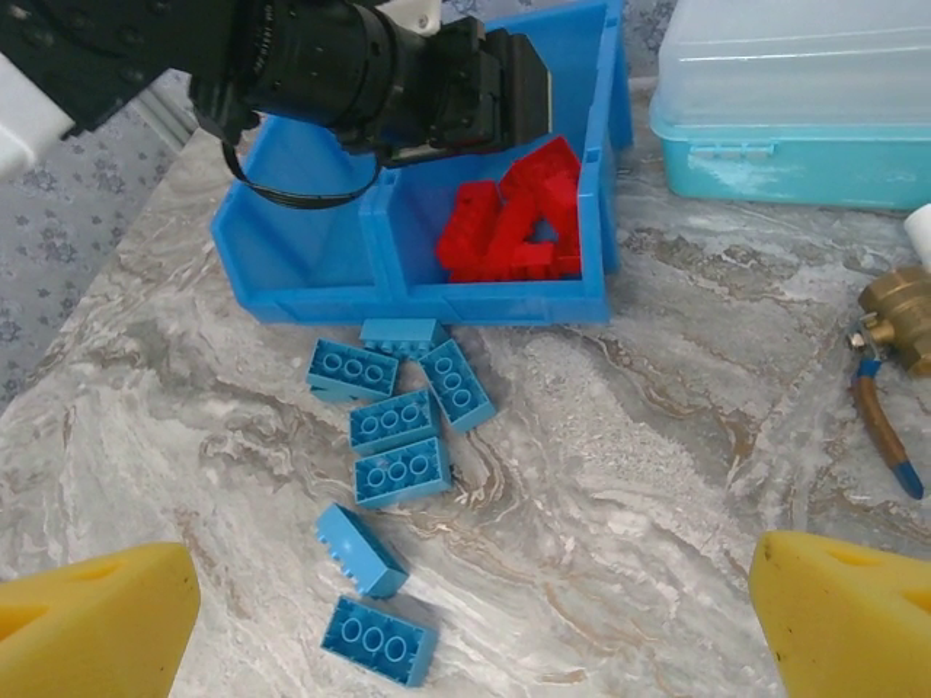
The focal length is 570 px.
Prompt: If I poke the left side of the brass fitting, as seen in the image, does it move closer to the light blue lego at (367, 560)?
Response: No

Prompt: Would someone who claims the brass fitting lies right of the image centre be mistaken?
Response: No

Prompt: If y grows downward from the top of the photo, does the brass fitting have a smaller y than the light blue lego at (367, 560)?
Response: Yes

